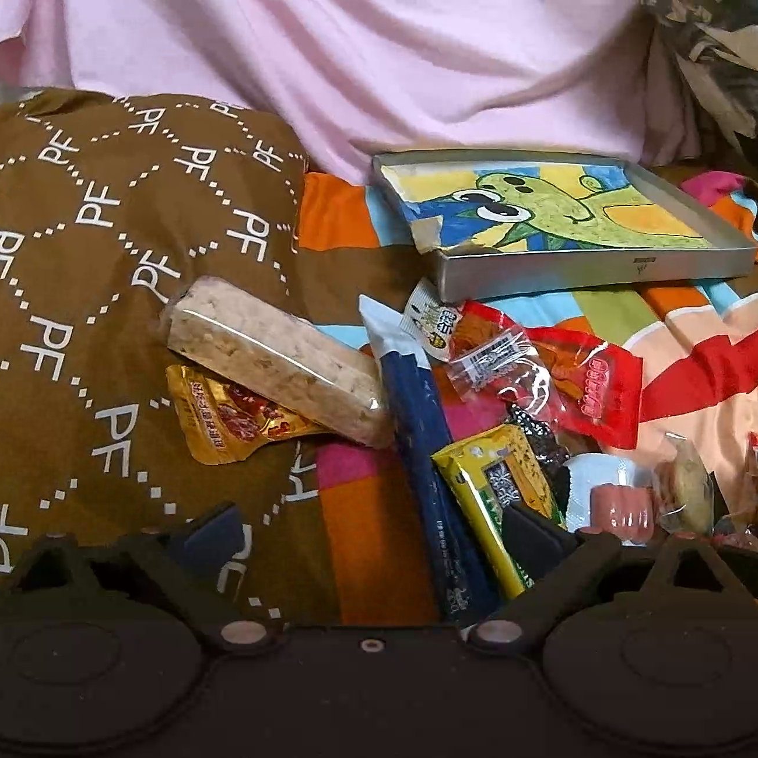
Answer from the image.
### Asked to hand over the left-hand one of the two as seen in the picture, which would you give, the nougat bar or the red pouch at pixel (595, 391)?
the nougat bar

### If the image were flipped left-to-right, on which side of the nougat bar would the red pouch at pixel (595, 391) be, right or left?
left

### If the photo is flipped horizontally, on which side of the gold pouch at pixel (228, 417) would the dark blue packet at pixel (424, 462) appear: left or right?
left

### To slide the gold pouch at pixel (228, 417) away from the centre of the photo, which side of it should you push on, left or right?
right

